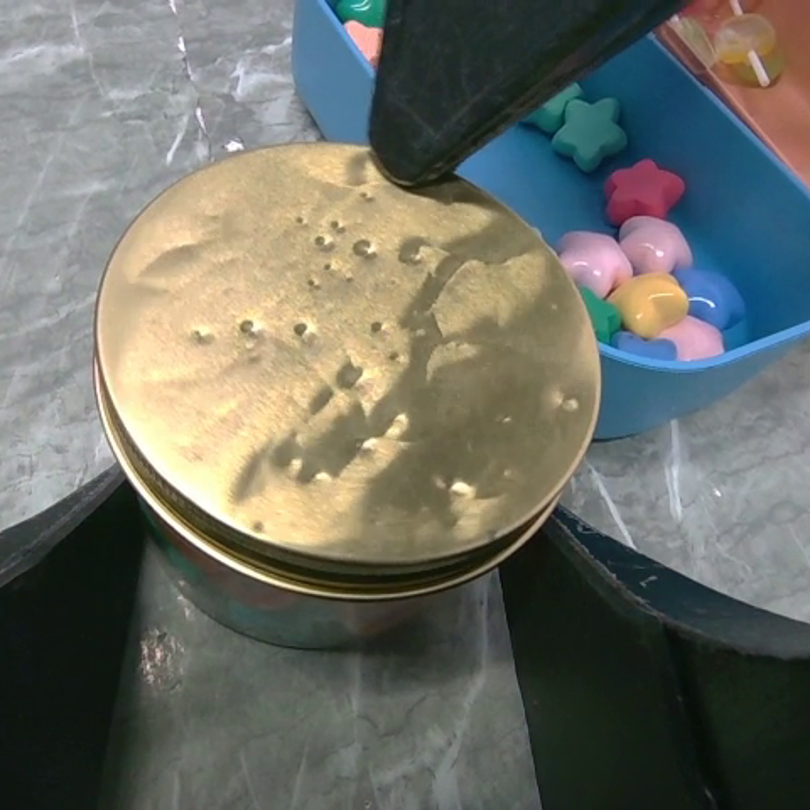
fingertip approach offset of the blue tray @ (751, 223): 8.5 cm
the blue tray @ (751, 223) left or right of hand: Right
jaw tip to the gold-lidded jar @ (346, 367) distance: 5.5 cm
